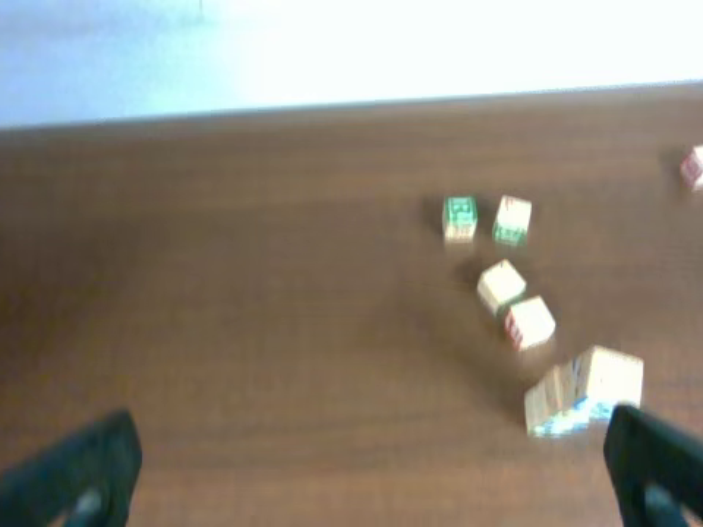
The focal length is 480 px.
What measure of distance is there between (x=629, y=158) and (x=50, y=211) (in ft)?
2.147

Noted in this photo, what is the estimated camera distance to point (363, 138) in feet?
1.852

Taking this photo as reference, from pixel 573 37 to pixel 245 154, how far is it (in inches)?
15.63

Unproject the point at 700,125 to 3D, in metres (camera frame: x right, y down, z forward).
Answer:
(0.416, -0.165, 0.540)

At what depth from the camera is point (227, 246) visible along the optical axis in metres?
0.505

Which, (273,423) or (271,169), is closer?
(273,423)

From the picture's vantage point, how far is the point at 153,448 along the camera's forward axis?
0.412 metres

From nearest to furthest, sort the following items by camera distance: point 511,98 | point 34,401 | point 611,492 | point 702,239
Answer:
point 611,492
point 34,401
point 702,239
point 511,98

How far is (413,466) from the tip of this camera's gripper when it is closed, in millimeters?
327

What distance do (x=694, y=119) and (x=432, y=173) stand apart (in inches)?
12.96

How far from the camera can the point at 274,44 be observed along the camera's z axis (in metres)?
0.523

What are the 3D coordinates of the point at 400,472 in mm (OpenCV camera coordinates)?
(41, 172, 389)

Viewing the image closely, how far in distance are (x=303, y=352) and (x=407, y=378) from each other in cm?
9.9

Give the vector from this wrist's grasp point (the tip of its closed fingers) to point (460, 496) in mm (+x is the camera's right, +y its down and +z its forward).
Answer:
(84, 154, 281)

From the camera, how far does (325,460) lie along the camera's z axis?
1.304 ft

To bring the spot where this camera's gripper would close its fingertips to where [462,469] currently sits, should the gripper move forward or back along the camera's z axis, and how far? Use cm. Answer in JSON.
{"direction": "forward", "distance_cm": 29.1}

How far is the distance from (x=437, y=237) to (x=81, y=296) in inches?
14.35

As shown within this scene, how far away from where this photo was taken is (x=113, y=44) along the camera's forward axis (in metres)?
0.521

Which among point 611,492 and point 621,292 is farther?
point 621,292

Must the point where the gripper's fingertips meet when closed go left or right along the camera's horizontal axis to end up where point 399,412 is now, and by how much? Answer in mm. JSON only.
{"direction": "right", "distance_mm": 38}

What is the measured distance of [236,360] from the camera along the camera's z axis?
44.5 cm

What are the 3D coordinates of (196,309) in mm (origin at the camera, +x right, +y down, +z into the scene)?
(-150, 45, 473)

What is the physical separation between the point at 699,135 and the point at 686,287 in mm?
211

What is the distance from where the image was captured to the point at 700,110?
1.808 ft

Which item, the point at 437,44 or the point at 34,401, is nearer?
the point at 34,401

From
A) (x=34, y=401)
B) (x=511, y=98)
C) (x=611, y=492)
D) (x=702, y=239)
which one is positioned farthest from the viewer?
(x=511, y=98)

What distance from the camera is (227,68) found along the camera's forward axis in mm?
548
